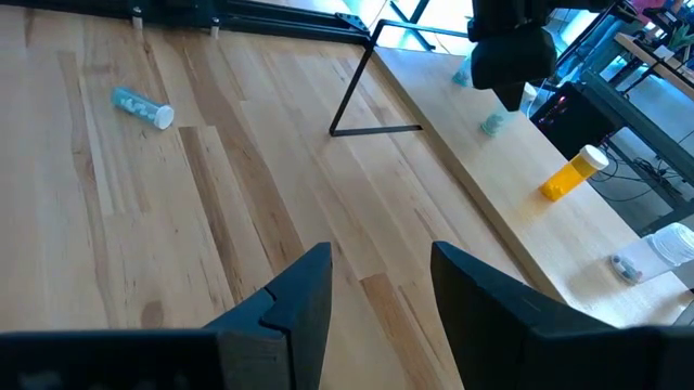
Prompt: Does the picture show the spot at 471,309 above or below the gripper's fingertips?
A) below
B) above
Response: A

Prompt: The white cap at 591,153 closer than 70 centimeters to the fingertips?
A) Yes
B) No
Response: A

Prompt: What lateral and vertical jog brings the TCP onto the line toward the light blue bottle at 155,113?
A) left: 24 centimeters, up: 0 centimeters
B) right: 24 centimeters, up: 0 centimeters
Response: A

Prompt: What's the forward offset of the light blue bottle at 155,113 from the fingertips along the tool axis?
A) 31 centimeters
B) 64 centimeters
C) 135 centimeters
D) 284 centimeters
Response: A

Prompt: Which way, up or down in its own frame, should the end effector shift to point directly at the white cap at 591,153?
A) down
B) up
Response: A

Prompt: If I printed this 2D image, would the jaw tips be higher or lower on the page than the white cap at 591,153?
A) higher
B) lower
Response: B

